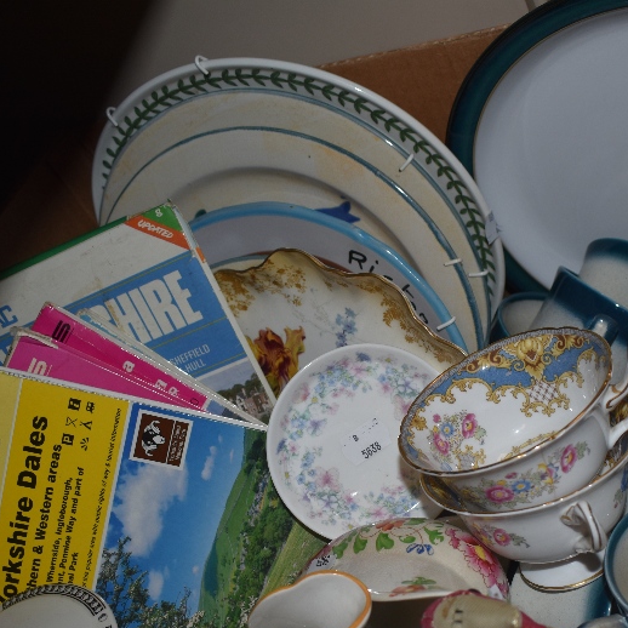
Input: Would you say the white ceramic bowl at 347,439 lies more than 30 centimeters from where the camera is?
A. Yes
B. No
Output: A
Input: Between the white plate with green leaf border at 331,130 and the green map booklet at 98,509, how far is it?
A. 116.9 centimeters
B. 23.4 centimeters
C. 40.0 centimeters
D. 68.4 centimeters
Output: B
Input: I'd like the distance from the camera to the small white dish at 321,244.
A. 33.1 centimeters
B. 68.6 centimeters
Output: B
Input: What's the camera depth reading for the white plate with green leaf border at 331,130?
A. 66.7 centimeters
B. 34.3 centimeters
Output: A
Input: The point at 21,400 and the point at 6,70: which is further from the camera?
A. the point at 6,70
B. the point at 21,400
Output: A
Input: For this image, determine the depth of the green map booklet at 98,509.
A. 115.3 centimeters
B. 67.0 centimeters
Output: B
